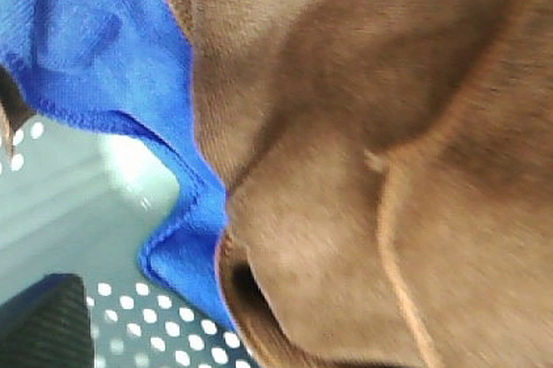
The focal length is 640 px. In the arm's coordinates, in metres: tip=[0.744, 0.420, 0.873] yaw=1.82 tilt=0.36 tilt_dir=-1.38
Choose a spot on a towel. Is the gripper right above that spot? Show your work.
Towel: pixel (68, 9)
Spot straight below the gripper: (422, 181)
Offset right in the picture ≈ -0.121 m
Offset up in the picture ≈ 0.038 m
Picture right, in the arm's axes = (cos(yaw), sin(yaw)) = (cos(1.82), sin(1.82)) = (-0.247, 0.969)
Picture up, in the arm's axes = (-sin(yaw), cos(yaw)) = (-0.969, -0.247)
Move = offset right * picture right + offset up * picture up = -0.121 * (-0.247, 0.969) + 0.038 * (-0.969, -0.247) = (-0.007, -0.127) m
New position = tip + move = (0.744, 0.420) + (-0.007, -0.127) = (0.737, 0.293) m
Length of the move = sqrt((-0.007)^2 + (-0.127)^2) = 0.127 m
Lined up (within 0.02 m)? 0.127 >= 0.02, so no
